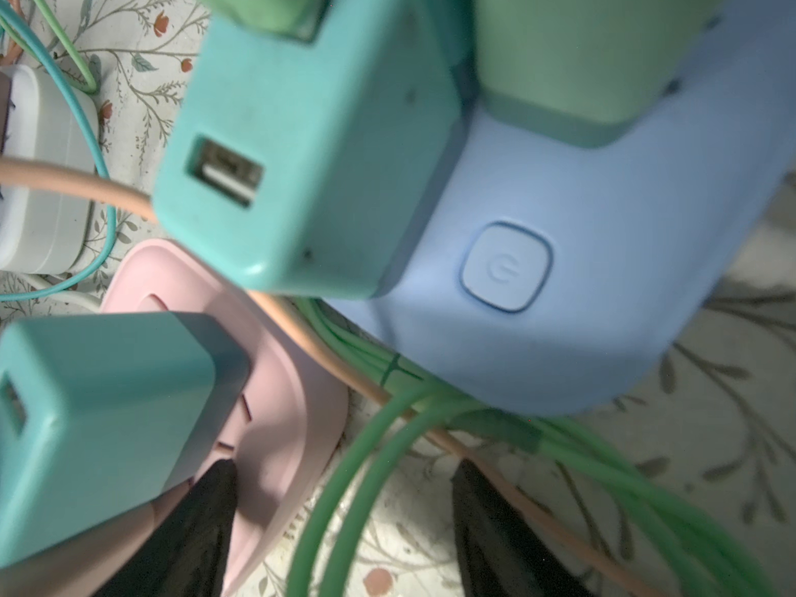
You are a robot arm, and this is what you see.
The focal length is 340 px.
To face the blue socket at pixel (562, 302) head-on, the hand should translate 4.2 centimetres to the right and 5.5 centimetres up.
Looking through the camera, the blue socket at pixel (562, 302) is about 6.6 centimetres away.
